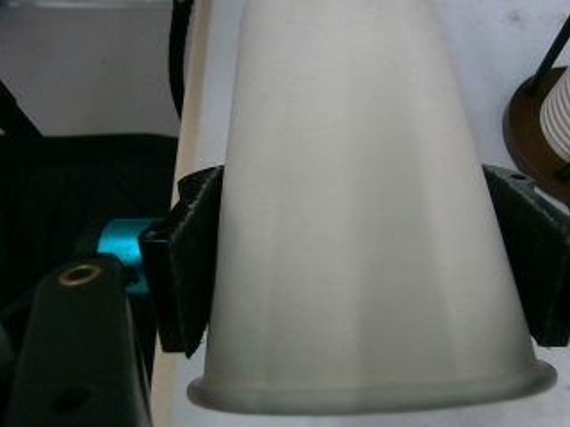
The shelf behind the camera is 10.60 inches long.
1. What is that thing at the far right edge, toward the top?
It's a round brown base with a dark rod and a white, ridged stack on it.
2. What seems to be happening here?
Gripping a cup
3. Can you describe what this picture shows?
A close-up of a pale, tapered object with a flared rim held between two black gripper jaws above a light tabletop, with a round brown base partly visible at the right.
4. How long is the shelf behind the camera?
The shelf behind the camera is 10.60 inches long.
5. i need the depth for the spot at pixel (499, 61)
27.2 cm.
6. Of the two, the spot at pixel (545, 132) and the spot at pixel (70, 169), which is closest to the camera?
The spot at pixel (545, 132).
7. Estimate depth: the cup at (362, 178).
6.7 cm.
